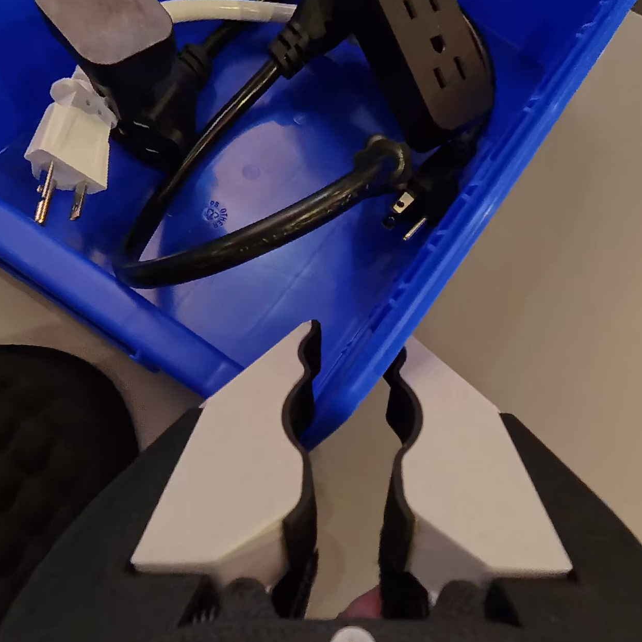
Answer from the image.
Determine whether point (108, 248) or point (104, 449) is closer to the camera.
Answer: point (104, 449)
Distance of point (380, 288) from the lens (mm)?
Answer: 208mm
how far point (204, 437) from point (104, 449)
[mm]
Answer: 99mm
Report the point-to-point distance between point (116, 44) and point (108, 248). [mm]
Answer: 81mm
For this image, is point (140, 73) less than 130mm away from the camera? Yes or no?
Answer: no
